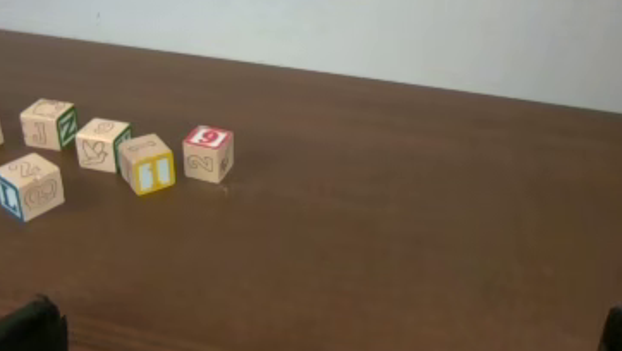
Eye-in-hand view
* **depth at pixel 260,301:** 34cm
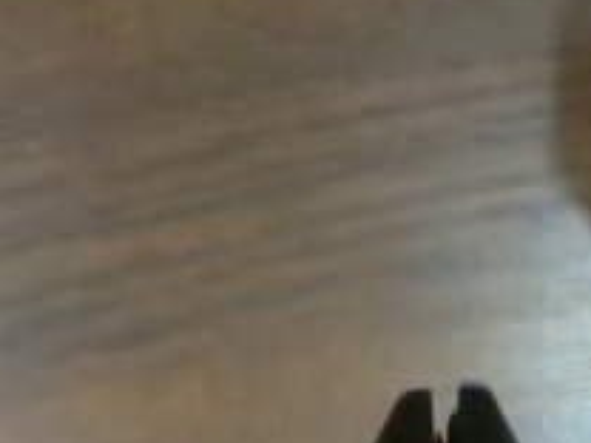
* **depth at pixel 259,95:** 14cm
